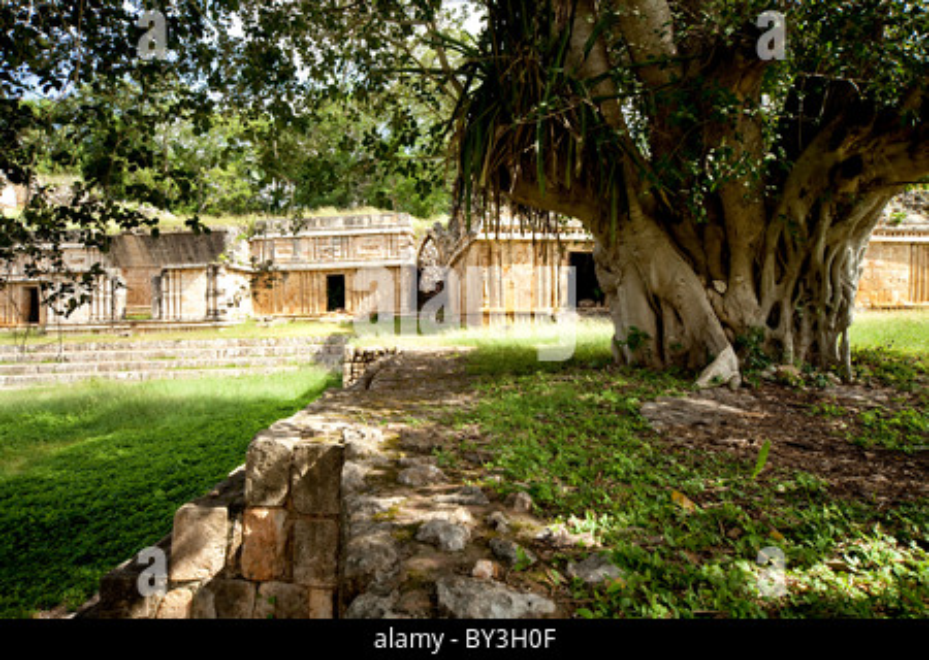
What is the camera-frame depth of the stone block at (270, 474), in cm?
253.5
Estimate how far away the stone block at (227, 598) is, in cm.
252.5
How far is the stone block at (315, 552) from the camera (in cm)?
249.2
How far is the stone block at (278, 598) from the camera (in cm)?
250.6
